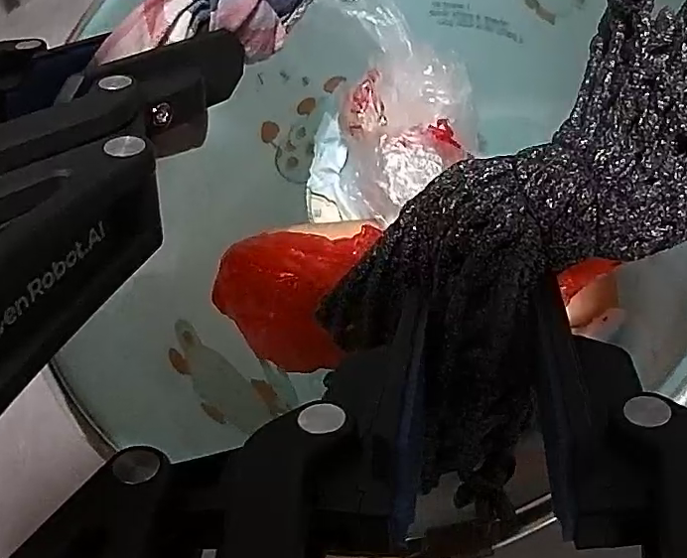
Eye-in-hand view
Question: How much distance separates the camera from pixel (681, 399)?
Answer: ~10.6 centimeters

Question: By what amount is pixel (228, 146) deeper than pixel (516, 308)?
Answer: ~16.4 centimeters

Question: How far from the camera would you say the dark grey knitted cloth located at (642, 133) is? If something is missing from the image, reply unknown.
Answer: ~10.4 centimeters

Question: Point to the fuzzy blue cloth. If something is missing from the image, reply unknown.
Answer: unknown

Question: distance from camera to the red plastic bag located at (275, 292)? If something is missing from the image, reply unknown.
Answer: ~19.2 centimeters

